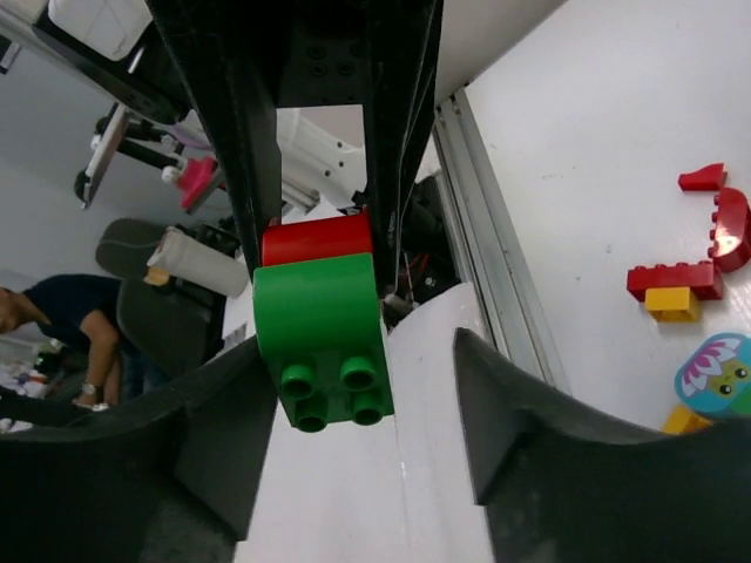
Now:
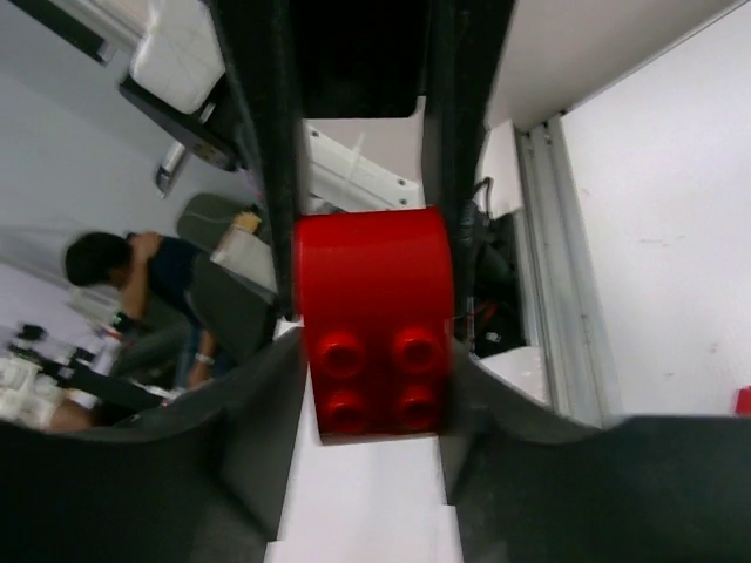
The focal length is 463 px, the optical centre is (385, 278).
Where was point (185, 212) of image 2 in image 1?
[105, 241]
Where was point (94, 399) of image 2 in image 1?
[28, 425]
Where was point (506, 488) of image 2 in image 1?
on the gripper
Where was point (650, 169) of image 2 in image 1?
[543, 119]
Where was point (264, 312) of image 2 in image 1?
[204, 328]
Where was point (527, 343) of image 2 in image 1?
[459, 281]
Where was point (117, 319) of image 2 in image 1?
[39, 360]
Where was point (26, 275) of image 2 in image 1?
out of view
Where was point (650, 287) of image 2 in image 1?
[555, 214]
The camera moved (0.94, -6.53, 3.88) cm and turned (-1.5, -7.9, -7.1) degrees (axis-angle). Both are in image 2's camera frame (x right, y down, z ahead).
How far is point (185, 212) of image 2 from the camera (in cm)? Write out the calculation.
Match in image 1: (105, 241)
Lens distortion: small
Without the rotation = (105, 241) rotated by (1.5, 7.9, 7.1) degrees = (192, 203)
Shift in y = 203 - 212 = -9 px, too small to triangulate
Depth by eye ≈ 272.3 cm
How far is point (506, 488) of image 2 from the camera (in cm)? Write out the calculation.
Match in image 1: it moves with the camera, so can't triangulate
Depth by eye ≈ 5.5 cm
